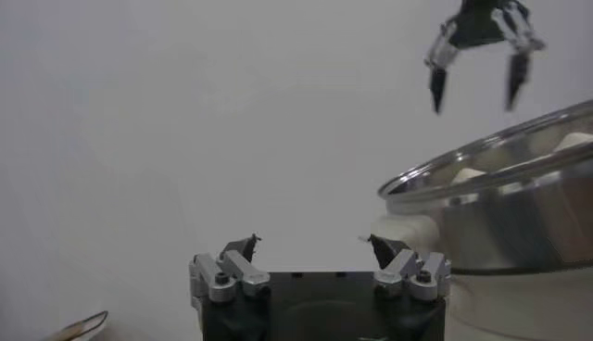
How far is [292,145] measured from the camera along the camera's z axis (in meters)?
0.66

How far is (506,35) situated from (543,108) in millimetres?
480

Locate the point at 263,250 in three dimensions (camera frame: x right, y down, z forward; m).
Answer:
(-0.075, 0.171, 0.661)

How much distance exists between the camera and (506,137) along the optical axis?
0.41m

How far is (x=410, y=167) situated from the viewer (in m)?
0.67

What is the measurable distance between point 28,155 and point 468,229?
815 mm

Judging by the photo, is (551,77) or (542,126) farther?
(551,77)

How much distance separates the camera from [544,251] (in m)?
0.19

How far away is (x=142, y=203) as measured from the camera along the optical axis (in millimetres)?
650

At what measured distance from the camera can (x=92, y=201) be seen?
646 mm

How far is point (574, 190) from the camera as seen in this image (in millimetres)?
177

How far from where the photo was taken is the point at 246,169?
0.66 m

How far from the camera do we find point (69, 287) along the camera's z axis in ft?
2.12

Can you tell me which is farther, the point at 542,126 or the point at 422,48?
the point at 422,48

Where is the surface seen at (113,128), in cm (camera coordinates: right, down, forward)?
(-39.4, -9.3, 64.6)

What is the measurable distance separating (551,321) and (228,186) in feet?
1.84

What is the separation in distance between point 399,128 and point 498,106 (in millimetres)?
229

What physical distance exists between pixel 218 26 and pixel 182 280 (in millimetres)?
552

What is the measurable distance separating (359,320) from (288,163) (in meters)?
0.54

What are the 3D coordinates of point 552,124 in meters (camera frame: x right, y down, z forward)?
(0.321, -0.059, 0.380)
